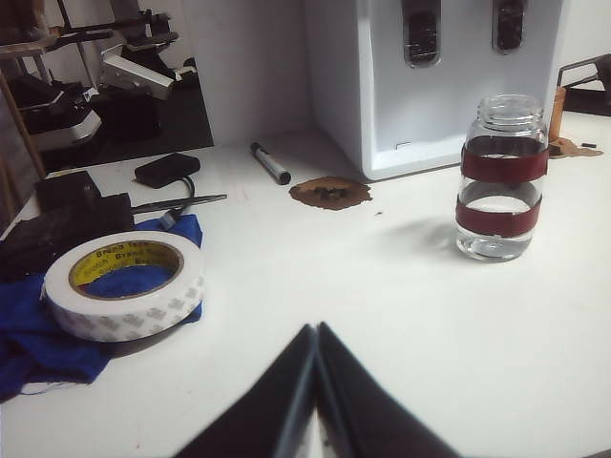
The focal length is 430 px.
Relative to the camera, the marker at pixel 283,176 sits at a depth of 561 millimetres.
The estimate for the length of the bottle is 136 millimetres.
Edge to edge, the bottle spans 60 millimetres.
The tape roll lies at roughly 299 millimetres from the camera.
